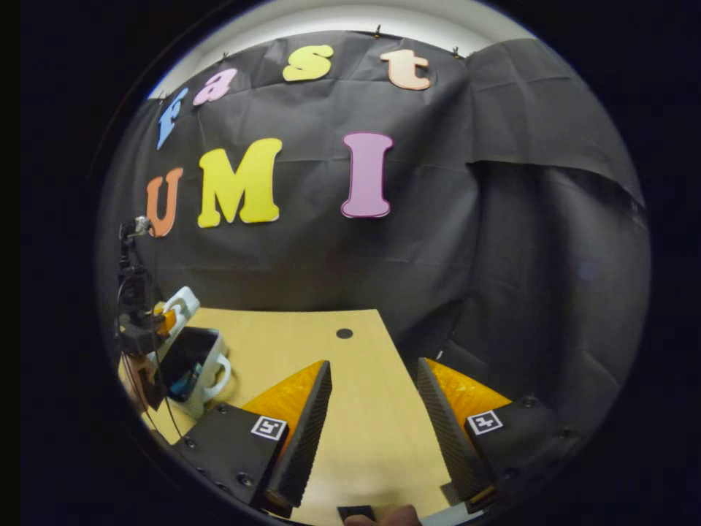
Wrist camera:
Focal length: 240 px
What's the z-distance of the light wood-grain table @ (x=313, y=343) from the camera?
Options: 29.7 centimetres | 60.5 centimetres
60.5 centimetres
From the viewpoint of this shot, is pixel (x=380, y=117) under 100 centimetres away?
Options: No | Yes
Yes
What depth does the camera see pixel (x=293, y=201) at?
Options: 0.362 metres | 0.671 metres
0.671 metres
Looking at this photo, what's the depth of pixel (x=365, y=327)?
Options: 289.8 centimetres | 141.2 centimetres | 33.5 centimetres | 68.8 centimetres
68.8 centimetres
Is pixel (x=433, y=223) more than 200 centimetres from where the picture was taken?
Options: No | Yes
No
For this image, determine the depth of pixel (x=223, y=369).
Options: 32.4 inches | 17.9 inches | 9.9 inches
17.9 inches
